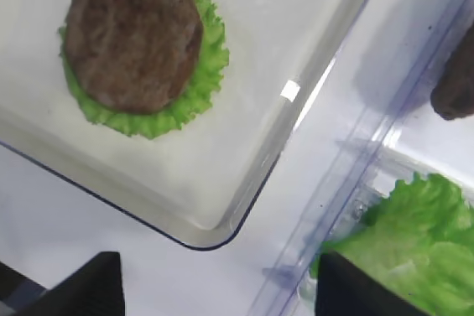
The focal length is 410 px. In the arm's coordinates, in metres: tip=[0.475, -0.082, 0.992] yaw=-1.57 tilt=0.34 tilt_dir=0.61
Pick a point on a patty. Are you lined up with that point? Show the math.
Patty: pixel (132, 50)
Spot straight below the gripper: (269, 199)
Offset right in the picture ≈ -0.086 m
Offset up in the picture ≈ 0.097 m
Picture right, in the arm's axes = (cos(yaw), sin(yaw)) = (cos(-1.57), sin(-1.57)) = (0.001, -1.000)
Picture up, in the arm's axes = (-sin(yaw), cos(yaw)) = (1.000, 0.001)
Move = offset right × picture right + offset up × picture up = -0.086 × (0.001, -1.000) + 0.097 × (1.000, 0.001) = (0.097, 0.086) m
Target = tip + move = (0.475, -0.082) + (0.097, 0.086) = (0.572, 0.004) m
Length of the move = √(0.097² + 0.086²) = 0.130 m
Lined up (within 0.02 m)? 0.130 ≥ 0.02, so no
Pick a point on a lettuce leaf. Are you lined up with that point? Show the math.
Lettuce leaf: pixel (193, 102)
Spot straight below the gripper: (269, 199)
Offset right in the picture ≈ -0.052 m
Offset up in the picture ≈ 0.067 m
Picture right, in the arm's axes = (cos(yaw), sin(yaw)) = (cos(-1.57), sin(-1.57)) = (0.001, -1.000)
Picture up, in the arm's axes = (-sin(yaw), cos(yaw)) = (1.000, 0.001)
Move = offset right × picture right + offset up × picture up = -0.052 × (0.001, -1.000) + 0.067 × (1.000, 0.001) = (0.067, 0.052) m
Target = tip + move = (0.475, -0.082) + (0.067, 0.052) = (0.542, -0.030) m
Length of the move = √(0.067² + 0.052²) = 0.085 m
Lined up (within 0.02 m)? 0.085 ≥ 0.02, so no
